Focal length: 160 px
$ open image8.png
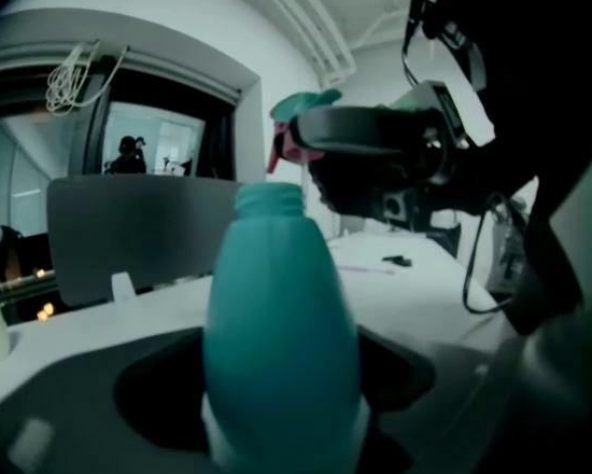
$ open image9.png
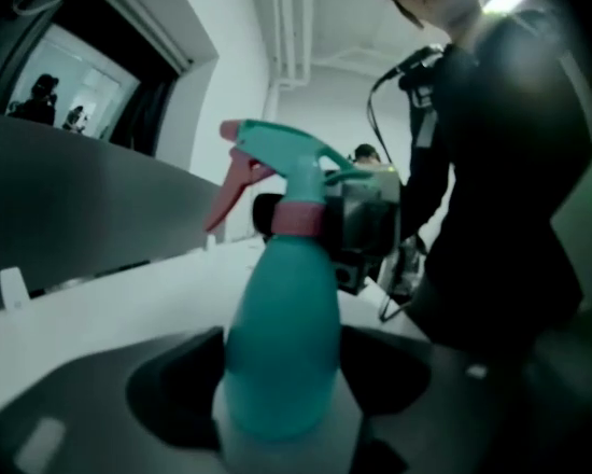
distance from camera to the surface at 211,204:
53cm
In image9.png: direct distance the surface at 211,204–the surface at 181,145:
39cm
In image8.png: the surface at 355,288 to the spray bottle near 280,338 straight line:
28cm
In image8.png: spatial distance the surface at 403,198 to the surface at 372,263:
37cm
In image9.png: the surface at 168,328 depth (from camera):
14cm
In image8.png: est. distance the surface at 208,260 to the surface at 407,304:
43cm
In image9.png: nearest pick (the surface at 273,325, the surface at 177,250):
The surface at 273,325
